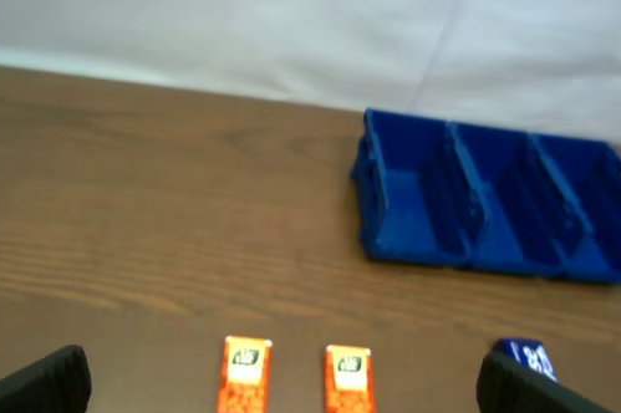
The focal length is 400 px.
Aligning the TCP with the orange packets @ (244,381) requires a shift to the left.
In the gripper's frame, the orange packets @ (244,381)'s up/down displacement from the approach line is 171 mm down.
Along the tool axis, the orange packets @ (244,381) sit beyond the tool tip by 150 mm.
